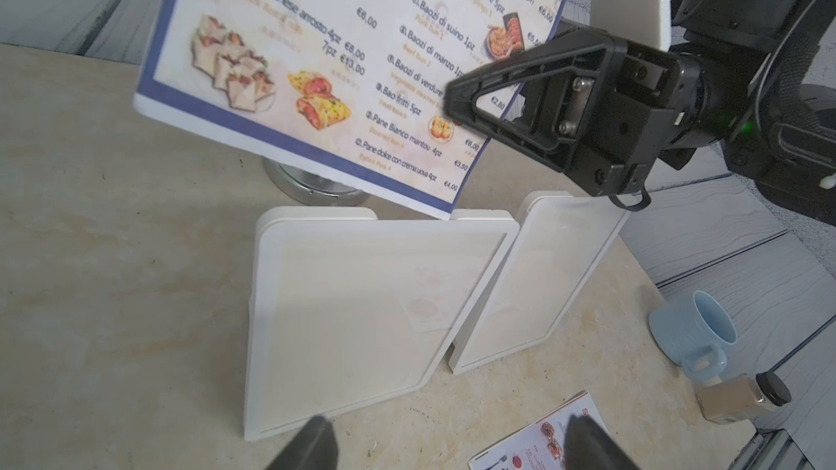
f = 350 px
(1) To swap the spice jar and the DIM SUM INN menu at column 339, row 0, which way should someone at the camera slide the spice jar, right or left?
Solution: left
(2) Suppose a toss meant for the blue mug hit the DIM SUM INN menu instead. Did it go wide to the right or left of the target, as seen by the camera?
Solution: left
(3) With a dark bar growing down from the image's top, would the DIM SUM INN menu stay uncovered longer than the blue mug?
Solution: no
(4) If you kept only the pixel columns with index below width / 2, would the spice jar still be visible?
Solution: no
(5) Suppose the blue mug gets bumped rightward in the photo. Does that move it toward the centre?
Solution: no
